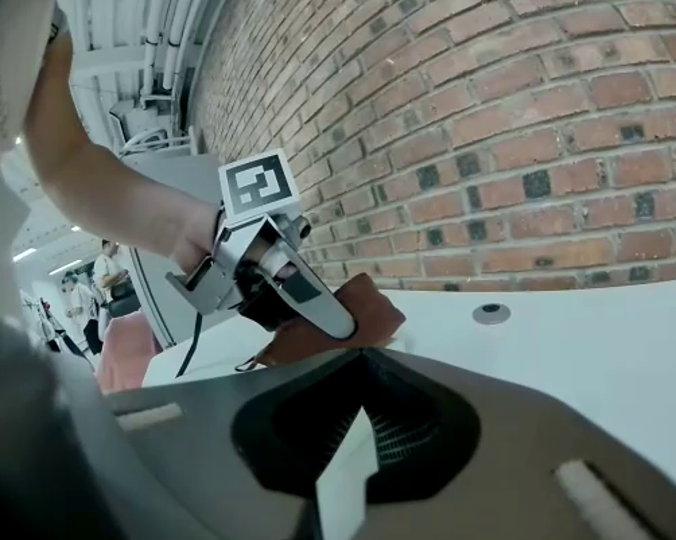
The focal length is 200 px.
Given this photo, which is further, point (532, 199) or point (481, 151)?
point (481, 151)

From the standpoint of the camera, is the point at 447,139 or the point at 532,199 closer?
the point at 532,199

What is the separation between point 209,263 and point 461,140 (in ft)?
1.30

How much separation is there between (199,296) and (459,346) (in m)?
0.30

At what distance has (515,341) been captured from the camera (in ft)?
0.63

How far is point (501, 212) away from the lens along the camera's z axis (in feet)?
0.86

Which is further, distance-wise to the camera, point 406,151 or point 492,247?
point 406,151

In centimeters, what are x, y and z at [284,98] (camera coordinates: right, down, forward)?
(-18.8, -53.9, 51.7)

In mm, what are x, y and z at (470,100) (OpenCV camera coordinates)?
(208, -274, 218)

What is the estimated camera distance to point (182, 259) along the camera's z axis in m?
0.17

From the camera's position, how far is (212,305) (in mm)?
176

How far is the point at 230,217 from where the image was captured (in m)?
0.16

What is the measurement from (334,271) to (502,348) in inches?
20.31

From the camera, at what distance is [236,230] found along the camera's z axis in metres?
0.16

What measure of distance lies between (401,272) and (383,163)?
0.831ft

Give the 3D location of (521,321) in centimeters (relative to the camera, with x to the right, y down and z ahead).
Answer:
(25.0, 7.8, 21.2)

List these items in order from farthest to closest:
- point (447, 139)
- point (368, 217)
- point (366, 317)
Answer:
point (368, 217), point (447, 139), point (366, 317)

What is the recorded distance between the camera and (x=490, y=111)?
20.5cm

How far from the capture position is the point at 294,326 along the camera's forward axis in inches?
7.62

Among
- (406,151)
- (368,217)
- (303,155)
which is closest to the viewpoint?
(406,151)

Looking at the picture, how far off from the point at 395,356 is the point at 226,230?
15.3cm

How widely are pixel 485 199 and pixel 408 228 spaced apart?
0.544 feet

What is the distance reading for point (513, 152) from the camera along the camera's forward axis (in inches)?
8.28
